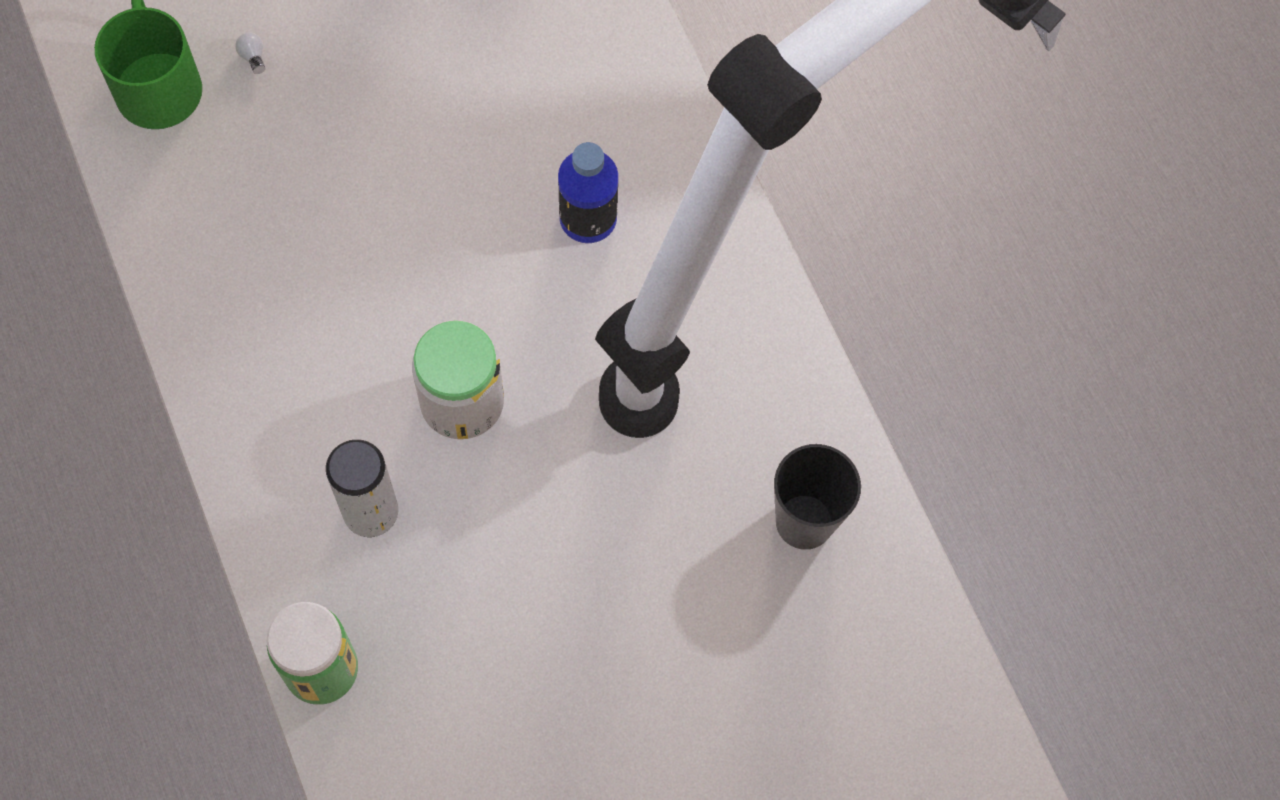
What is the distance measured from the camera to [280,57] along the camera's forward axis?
6.538 ft

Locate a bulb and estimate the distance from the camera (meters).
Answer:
(251, 51), 1.968 meters

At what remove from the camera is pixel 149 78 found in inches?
77.77

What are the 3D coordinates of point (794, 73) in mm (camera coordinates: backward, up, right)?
(-1424, 244, 115)

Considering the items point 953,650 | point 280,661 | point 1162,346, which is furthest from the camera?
point 1162,346

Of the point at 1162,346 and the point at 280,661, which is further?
the point at 1162,346

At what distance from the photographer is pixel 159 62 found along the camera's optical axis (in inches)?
78.05

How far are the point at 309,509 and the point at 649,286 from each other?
419mm

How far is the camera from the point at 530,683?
176.2cm

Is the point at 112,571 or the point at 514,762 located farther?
the point at 112,571

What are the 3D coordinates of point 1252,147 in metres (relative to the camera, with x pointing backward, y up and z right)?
(-3.023, 0.400, 0.970)

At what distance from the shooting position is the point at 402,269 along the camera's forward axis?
1909 mm

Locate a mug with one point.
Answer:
(148, 58)

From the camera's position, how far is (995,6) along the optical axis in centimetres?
168.4

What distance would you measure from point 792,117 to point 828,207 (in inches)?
60.95

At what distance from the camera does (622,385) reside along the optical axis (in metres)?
1.783

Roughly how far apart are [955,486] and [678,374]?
1.034 metres

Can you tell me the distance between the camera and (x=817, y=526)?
1707 mm

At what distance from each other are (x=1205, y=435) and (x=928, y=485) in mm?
427
